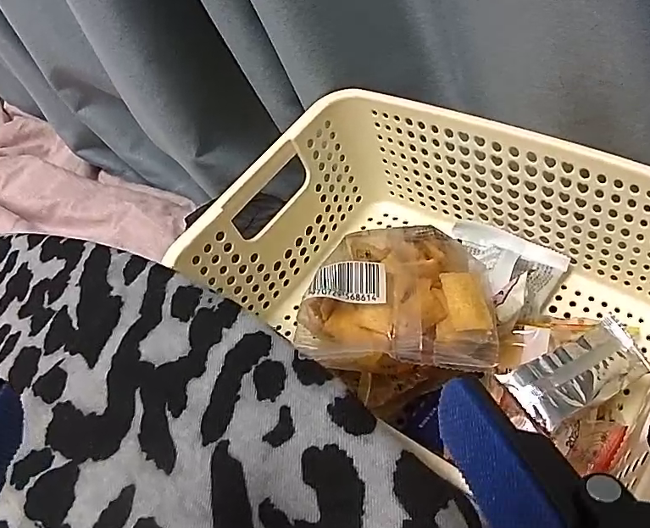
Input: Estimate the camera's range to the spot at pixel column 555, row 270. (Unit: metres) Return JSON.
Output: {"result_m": 0.326}
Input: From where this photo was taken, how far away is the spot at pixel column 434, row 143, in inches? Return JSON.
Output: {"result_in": 13.5}
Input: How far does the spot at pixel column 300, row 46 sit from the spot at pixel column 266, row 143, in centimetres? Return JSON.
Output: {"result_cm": 14.2}
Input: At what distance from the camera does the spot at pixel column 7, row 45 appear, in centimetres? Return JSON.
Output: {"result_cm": 52.6}
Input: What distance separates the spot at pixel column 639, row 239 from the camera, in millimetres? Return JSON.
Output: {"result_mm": 278}
